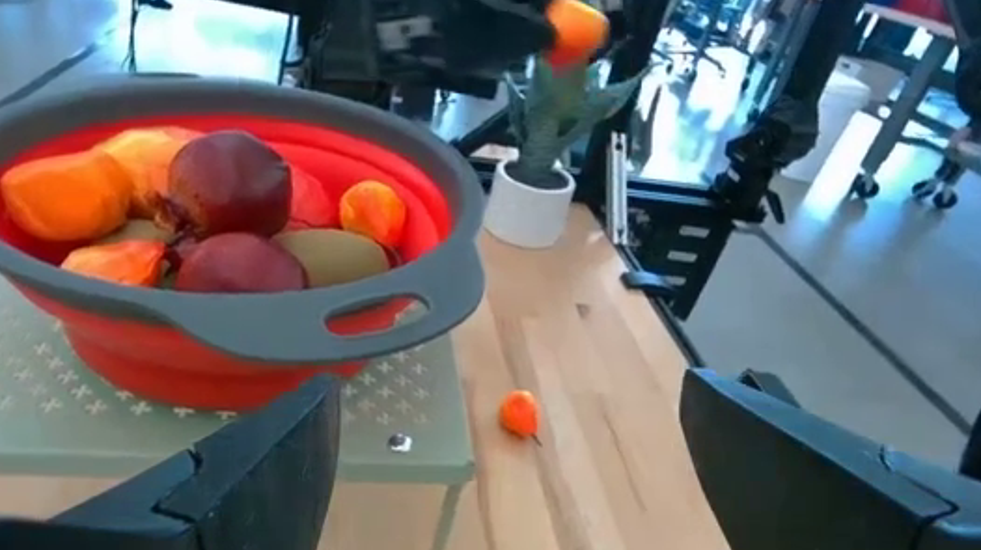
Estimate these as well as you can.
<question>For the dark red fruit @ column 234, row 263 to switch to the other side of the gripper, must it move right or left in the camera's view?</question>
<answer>right</answer>
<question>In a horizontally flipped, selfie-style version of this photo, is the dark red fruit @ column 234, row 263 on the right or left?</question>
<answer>right</answer>
